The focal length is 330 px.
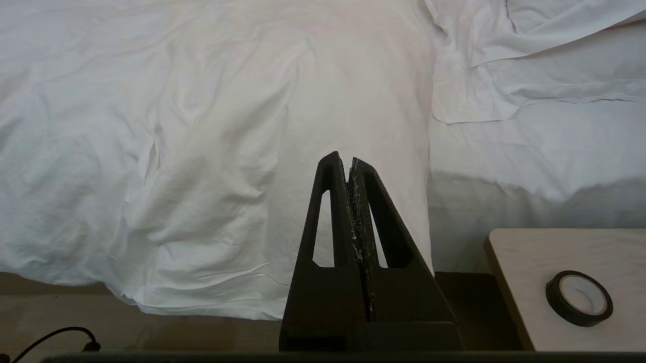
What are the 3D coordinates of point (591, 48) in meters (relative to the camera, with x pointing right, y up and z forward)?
(0.366, 0.186, 0.446)

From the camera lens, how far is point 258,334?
792 millimetres

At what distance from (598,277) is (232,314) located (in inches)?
17.35

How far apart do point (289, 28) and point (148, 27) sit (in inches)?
11.07

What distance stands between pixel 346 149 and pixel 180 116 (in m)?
0.22

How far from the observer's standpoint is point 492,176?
43.3 cm

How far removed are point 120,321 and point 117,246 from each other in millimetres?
535

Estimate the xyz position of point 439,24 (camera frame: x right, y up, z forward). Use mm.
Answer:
(183, 254, 519)

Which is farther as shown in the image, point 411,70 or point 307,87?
point 411,70

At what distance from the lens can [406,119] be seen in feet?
1.13

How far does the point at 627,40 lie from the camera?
1.443 feet

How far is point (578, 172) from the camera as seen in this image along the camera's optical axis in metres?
0.43

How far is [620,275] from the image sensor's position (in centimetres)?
38.8

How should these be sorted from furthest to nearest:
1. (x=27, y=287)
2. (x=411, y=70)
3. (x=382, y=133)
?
(x=27, y=287) → (x=411, y=70) → (x=382, y=133)

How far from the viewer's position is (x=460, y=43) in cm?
52.7

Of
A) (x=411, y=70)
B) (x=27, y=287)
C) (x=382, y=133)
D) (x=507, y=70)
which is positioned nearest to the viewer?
(x=382, y=133)

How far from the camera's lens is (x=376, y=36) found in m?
0.43

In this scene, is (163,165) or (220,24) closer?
(163,165)

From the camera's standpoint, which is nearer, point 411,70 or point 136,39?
point 411,70

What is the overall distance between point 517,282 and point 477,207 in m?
0.12

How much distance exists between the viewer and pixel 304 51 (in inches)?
15.04

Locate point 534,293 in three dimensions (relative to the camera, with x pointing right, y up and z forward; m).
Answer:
(0.237, -0.125, 0.368)

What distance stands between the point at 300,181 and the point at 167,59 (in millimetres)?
310
